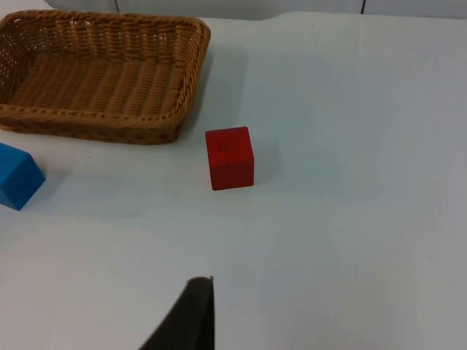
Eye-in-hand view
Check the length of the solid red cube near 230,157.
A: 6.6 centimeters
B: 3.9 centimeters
A
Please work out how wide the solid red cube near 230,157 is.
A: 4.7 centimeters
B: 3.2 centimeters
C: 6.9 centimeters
A
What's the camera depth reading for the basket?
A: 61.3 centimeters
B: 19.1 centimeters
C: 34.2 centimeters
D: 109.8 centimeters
A
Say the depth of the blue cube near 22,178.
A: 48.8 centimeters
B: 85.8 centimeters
A
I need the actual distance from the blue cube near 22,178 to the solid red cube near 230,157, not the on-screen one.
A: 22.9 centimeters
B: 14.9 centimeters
A
